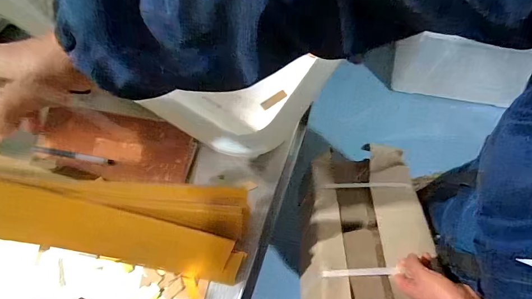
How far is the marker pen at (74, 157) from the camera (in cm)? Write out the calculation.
Edges: (33, 150), (114, 161)
Physical span across the line of sight ≈ 13.6 cm
Span in pixels = √((114 − 33)² + (161 − 150)²) = 82 px
Focal length ≈ 320 px
Depth = focal length × physical span ÷ span in pixels = 320 × 13.6 ÷ 82 = 53.1 cm
